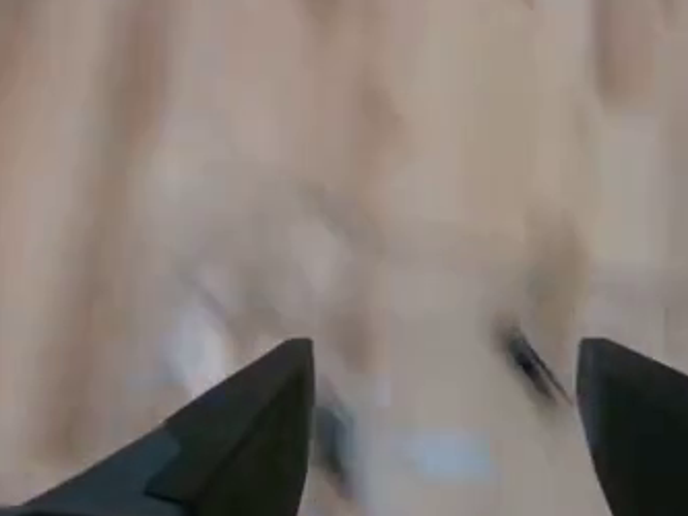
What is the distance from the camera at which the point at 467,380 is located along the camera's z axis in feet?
0.994

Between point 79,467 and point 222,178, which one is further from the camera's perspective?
point 222,178

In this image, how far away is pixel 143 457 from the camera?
0.219ft

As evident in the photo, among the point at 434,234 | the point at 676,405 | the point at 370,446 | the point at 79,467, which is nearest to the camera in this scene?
the point at 676,405

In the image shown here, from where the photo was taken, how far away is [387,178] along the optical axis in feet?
1.024

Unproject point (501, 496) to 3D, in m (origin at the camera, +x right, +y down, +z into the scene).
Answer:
(0.071, 0.108, 0.297)

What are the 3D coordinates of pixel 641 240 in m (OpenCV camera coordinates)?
(0.160, -0.009, 0.346)

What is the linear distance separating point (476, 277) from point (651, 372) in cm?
22.8

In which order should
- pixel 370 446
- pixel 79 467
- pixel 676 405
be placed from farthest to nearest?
pixel 370 446 → pixel 79 467 → pixel 676 405

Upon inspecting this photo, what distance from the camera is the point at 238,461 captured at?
0.068m

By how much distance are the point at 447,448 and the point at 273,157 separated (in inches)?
5.90

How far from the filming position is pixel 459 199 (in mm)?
321

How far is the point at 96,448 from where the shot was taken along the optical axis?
25.6cm

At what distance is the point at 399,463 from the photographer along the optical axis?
28.7 centimetres

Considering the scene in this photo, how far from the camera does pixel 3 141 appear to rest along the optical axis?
268 mm

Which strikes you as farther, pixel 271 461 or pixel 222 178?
pixel 222 178

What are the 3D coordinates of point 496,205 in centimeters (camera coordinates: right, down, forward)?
(7.6, -2.6, 32.6)

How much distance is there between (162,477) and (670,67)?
40.1 cm

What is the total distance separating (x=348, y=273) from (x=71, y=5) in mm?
162

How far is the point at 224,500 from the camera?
0.065 meters

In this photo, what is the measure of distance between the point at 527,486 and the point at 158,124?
229 millimetres

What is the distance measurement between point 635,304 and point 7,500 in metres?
0.292

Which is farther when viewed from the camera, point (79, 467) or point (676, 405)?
point (79, 467)
